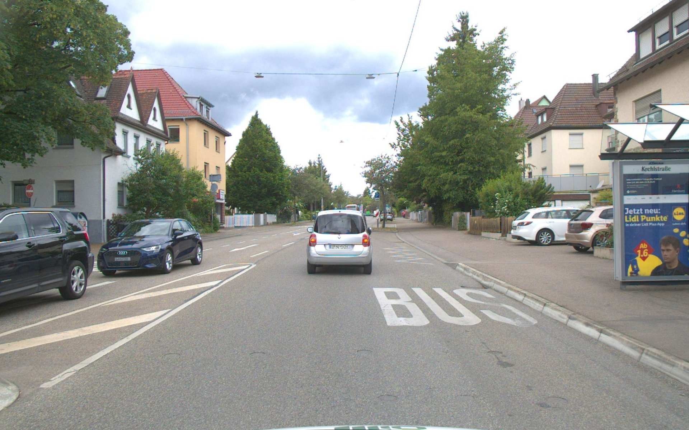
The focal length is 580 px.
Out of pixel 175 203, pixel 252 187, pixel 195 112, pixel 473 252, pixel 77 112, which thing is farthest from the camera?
pixel 252 187

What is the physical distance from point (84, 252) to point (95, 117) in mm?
19705

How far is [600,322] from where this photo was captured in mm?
7296

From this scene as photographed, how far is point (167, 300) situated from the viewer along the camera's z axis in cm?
1021

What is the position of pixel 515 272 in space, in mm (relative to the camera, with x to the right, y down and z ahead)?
(3787, 1331, 13256)

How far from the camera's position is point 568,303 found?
8749mm

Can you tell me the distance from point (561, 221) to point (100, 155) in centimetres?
2475

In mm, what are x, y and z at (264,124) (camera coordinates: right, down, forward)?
(-10490, -10158, 71132)

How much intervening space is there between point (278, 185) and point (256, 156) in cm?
440

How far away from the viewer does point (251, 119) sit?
66.9 meters

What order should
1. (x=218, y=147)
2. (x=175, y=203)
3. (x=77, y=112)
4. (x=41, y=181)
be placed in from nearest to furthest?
(x=77, y=112), (x=41, y=181), (x=175, y=203), (x=218, y=147)

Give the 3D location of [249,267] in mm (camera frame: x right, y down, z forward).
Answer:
(-2871, 1523, 16541)

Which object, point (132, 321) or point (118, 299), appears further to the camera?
point (118, 299)

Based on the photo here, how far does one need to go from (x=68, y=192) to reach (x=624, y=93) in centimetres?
2956

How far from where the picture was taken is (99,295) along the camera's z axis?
11.4 meters

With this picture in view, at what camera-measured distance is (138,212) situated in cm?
3743

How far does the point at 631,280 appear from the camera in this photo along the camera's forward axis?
10123 mm

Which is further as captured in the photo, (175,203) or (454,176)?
(454,176)

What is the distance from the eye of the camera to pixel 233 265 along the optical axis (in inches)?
683

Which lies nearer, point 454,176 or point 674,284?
point 674,284

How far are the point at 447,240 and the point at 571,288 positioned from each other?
18.2 metres

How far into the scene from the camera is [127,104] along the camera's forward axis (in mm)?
36165

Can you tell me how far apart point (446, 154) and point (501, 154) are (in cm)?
373
